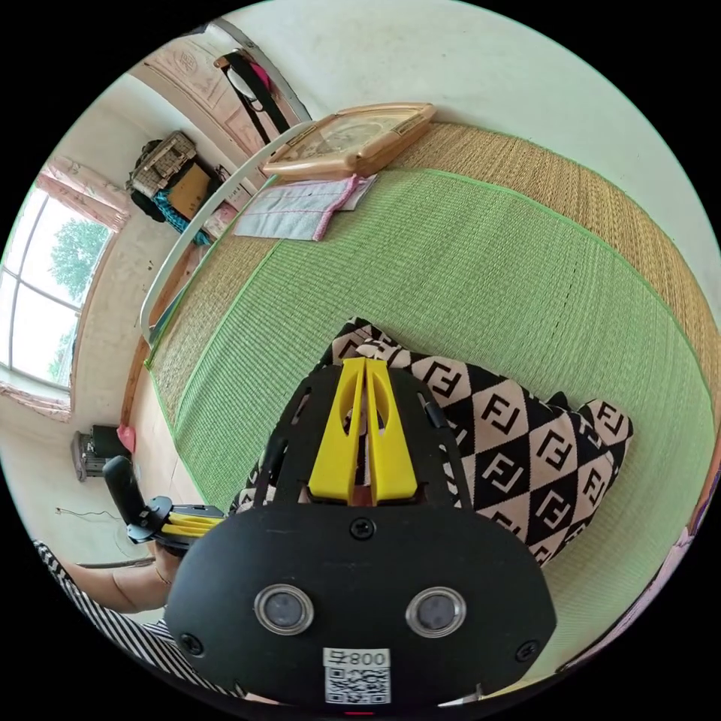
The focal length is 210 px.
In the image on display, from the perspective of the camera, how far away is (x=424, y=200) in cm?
24.5

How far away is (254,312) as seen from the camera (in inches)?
12.02

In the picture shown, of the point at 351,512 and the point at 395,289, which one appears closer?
the point at 351,512

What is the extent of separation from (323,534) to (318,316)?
249mm

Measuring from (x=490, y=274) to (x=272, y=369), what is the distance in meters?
0.30

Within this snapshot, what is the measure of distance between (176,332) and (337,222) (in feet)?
1.52

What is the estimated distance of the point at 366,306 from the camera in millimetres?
242

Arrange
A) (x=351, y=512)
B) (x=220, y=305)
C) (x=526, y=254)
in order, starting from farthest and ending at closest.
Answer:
1. (x=220, y=305)
2. (x=526, y=254)
3. (x=351, y=512)

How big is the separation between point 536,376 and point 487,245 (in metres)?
0.16

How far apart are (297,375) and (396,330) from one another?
0.433 ft

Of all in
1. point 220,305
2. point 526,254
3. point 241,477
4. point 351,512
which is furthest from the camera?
point 220,305

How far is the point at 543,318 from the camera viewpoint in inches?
6.77

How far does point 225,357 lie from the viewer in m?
0.31

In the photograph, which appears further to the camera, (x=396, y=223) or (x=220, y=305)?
(x=220, y=305)

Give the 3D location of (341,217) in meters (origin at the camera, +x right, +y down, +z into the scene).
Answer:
(-0.032, -0.246, 0.288)

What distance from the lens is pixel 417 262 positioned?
0.755 ft

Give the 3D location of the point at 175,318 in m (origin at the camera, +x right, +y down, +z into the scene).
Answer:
(-0.498, -0.135, 0.421)

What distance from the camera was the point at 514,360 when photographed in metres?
0.18

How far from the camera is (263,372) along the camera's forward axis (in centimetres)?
27.5

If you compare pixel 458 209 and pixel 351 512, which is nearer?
pixel 351 512

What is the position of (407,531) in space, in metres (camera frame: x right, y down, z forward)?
(0.012, 0.042, 0.044)

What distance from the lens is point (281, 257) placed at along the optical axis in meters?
0.31

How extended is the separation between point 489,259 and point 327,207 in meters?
0.26
